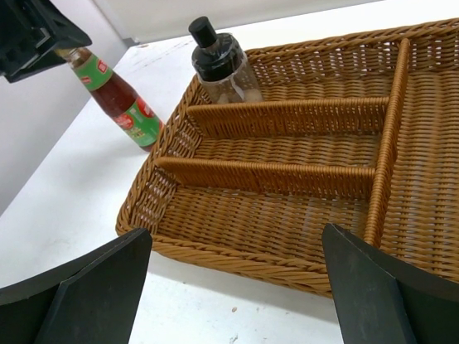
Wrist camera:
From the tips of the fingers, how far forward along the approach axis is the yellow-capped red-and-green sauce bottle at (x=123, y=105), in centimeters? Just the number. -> 29.3
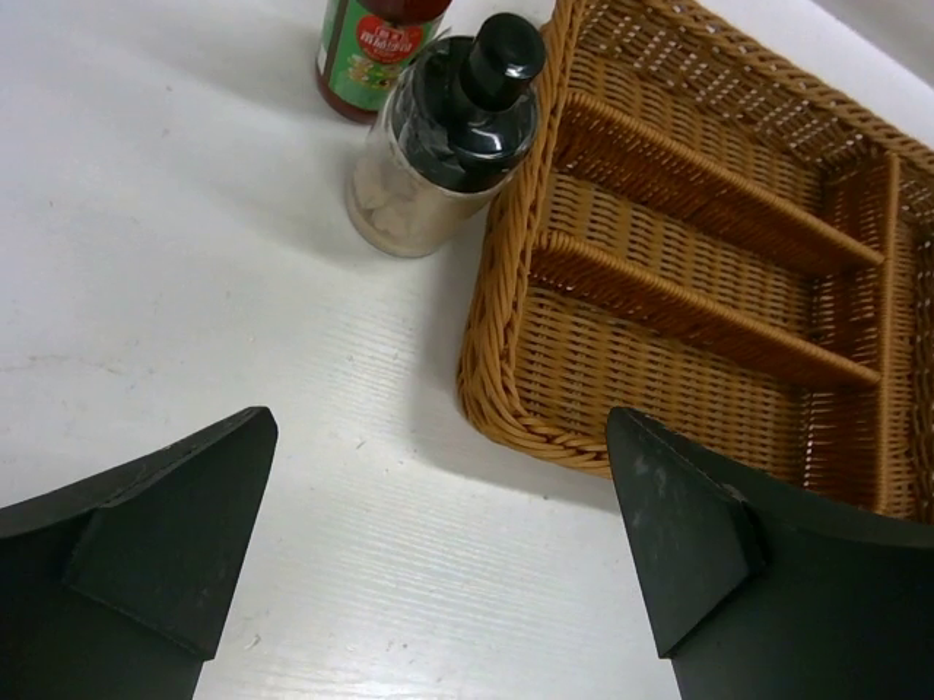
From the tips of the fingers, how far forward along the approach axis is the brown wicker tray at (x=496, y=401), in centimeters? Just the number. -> 6.5
